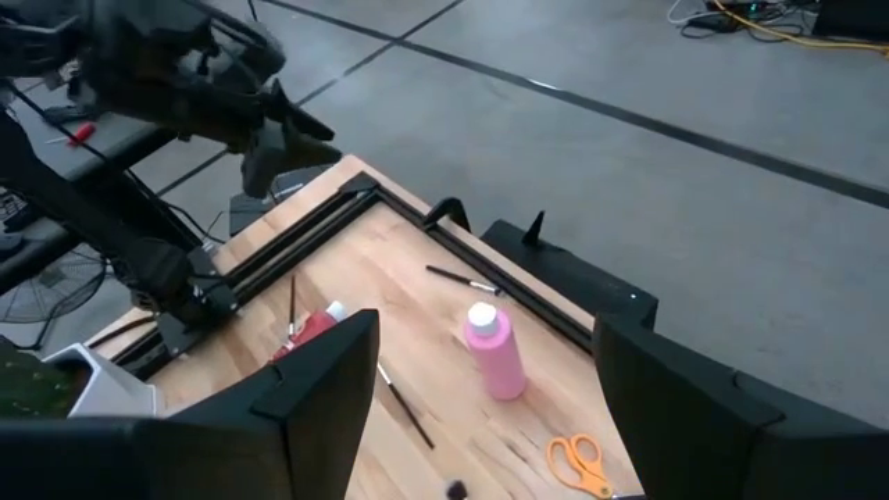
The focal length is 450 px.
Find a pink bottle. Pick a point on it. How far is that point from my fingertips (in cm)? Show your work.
Where the fingertips would meet: pixel (488, 328), depth ≈ 10.9 cm
Pink bottle: pixel (489, 325), depth ≈ 43.6 cm
Forward = object depth - fingertip depth = 43.6 - 10.9 = 32.7 cm
Right of the fingertips ≈ 3.3 cm
Down from the fingertips ≈ 5.3 cm
Straight-line distance = √(forward² + right² + down²) = √(32.7² + 3.3² + 5.3²) = 33.3 cm
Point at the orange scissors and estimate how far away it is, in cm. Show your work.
Location: (588, 471)
Edge pixels: (556, 476), (601, 462)
Span in pixels = √((601 - 556)² + (476 - 462)²) = 47 px
Actual span ≈ 5.0 cm
Depth = focal length × actual span / span in pixels = 450 × 5.0 / 47 = 47.9 cm
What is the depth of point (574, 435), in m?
0.504
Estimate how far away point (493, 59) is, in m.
2.848
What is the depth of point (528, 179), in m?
2.078
